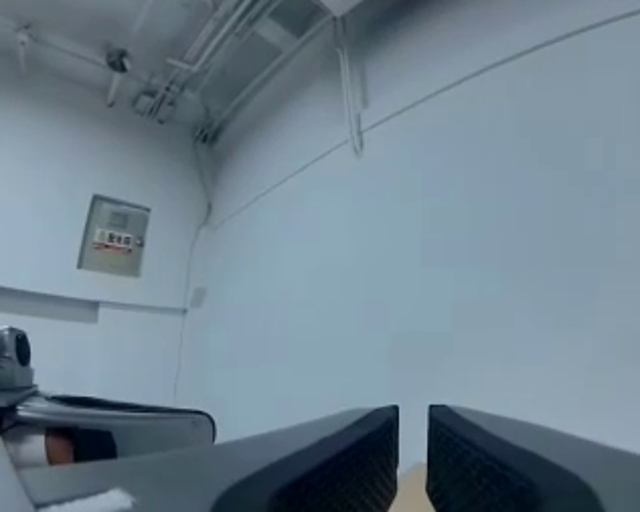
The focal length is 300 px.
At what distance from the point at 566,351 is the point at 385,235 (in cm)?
70.1

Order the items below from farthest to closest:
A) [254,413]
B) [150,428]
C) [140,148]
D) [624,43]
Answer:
[140,148] > [254,413] > [624,43] > [150,428]

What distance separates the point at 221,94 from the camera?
2.252 metres

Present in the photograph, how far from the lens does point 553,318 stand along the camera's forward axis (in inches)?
23.63

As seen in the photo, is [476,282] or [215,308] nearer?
[476,282]

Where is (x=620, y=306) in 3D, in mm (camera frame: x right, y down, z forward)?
(679, 122, 477)

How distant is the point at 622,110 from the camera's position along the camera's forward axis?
0.508 m

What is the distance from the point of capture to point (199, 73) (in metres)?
1.988

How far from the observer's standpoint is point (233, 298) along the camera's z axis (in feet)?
6.182

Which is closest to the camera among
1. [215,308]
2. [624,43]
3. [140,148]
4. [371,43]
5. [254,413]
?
[624,43]

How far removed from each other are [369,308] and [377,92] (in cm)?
95.7

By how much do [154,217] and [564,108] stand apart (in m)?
2.546

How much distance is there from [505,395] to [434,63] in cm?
123.8

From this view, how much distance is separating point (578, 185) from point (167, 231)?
251.8cm

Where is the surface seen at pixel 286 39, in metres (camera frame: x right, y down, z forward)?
(-0.281, -1.349, 1.765)

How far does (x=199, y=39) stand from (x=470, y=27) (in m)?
1.600

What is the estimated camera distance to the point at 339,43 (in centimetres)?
144.2

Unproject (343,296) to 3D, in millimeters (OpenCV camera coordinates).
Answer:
(86, 156, 1189)

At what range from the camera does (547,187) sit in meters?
0.661

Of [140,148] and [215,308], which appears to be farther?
[140,148]

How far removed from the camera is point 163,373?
214.2 cm

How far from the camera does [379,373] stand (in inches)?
39.02

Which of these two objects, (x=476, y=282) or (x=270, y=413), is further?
(x=270, y=413)
